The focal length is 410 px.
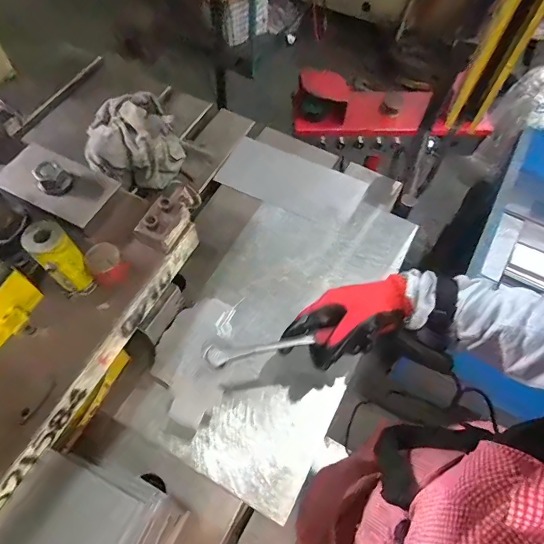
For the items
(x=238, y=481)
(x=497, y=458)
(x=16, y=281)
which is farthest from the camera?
(x=238, y=481)

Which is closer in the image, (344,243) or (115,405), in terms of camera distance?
(115,405)

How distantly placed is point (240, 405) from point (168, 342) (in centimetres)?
13.4

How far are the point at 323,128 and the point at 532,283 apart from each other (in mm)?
884

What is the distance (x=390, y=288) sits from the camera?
465mm

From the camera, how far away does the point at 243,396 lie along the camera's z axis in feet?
1.86

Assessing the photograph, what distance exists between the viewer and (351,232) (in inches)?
27.53

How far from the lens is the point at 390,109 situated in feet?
3.77

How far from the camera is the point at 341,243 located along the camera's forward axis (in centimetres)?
68.7

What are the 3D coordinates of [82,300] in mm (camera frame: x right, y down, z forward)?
(-224, 34, 483)

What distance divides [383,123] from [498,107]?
0.43 m

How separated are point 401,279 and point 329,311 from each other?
0.09 m

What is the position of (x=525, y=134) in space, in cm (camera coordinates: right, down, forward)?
(83.5, -45.4, 134.8)

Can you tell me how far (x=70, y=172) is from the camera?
54.5 centimetres

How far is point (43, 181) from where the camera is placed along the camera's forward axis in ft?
1.69

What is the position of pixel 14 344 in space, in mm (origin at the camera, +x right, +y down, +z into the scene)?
(-288, 81, 457)

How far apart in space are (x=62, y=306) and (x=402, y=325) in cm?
39.0

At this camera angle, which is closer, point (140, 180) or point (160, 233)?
point (160, 233)

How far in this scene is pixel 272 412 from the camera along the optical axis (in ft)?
1.84

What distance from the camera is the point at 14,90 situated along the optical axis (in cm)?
86.1

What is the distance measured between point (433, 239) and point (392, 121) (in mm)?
993

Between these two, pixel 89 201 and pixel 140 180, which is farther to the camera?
pixel 140 180

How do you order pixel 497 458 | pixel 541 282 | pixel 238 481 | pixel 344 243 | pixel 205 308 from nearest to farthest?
pixel 497 458, pixel 238 481, pixel 205 308, pixel 344 243, pixel 541 282
